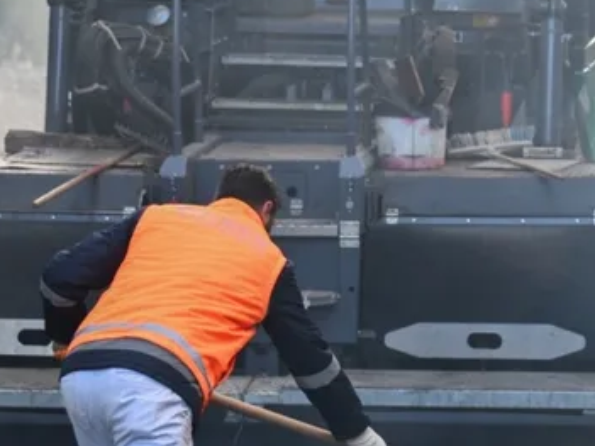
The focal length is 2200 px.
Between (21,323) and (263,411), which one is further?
(21,323)

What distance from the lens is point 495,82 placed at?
915 centimetres

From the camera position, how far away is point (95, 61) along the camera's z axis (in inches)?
350

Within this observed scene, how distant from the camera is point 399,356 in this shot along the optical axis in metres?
7.93

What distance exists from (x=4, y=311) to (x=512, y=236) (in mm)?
1835

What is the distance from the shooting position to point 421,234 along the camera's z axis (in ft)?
26.0

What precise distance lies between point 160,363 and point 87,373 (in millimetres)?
171

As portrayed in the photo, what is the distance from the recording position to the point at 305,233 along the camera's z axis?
7877 mm

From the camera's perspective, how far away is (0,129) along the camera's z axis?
35.5 m

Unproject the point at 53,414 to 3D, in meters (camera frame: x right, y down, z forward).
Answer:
(-0.84, 0.67, 7.83)

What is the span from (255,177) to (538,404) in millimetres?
2230

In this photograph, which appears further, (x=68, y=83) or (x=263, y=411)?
(x=68, y=83)

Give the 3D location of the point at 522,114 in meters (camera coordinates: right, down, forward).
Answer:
(0.93, -0.45, 9.07)

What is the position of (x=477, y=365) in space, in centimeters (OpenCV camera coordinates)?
(65, 51, 794)

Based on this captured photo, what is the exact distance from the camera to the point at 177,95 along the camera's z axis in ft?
27.1

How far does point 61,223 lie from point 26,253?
0.56 feet

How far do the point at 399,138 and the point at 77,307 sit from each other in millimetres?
2804

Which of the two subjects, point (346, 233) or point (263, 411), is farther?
point (346, 233)

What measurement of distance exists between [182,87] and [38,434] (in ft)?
4.92

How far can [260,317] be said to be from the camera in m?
5.44

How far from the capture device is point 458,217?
25.9 ft
